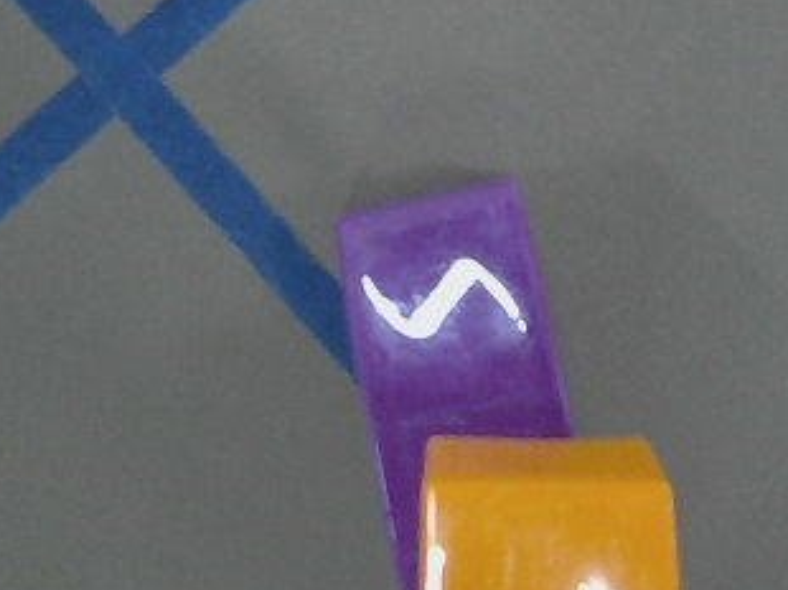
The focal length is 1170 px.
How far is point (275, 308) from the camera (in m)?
0.21
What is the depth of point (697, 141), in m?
0.21
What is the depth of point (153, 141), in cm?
21.0
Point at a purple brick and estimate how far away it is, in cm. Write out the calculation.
Position in the image: (438, 273)
Edges: (370, 421), (559, 383)
Span in pixels = sqrt((559 - 370)^2 + (421 - 383)^2) = 193 px
Real span: about 2.9 cm
Distance from the camera = focal length * real span / span in pixels = 1170 * 2.9 / 193 = 17.6 cm
